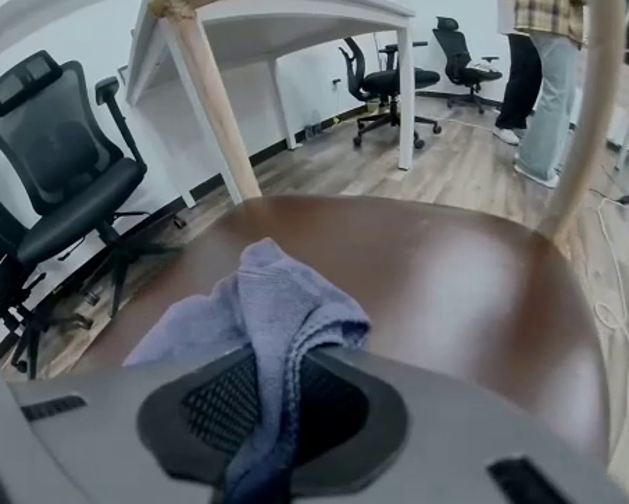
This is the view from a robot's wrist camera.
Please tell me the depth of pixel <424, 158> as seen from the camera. roughly 1129 mm
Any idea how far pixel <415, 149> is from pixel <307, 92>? roughly 963 mm
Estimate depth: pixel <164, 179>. roughly 993 mm
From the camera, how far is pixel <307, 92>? roughly 1447 mm
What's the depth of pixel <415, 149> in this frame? roughly 1239 mm
